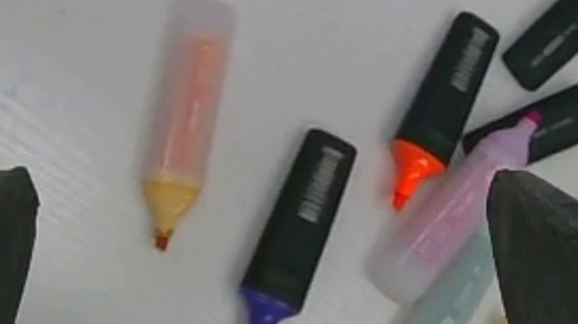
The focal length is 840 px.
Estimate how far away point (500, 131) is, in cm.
37.2
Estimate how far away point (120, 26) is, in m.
0.34
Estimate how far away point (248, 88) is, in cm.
35.6
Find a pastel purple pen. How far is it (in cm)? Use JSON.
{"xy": [427, 239], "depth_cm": 35.5}
